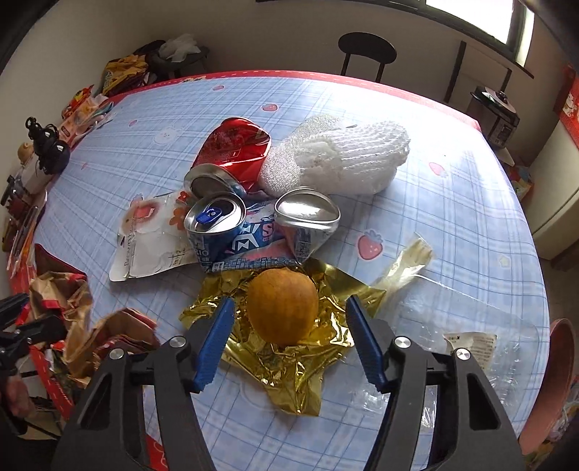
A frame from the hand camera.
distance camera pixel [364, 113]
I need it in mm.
About 292 mm.

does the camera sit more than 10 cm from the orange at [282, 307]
Yes.

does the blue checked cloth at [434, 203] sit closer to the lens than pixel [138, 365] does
No.

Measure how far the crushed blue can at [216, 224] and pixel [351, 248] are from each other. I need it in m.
About 0.119 m.

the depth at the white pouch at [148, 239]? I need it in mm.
About 212 mm.

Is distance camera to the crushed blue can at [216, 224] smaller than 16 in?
Yes.

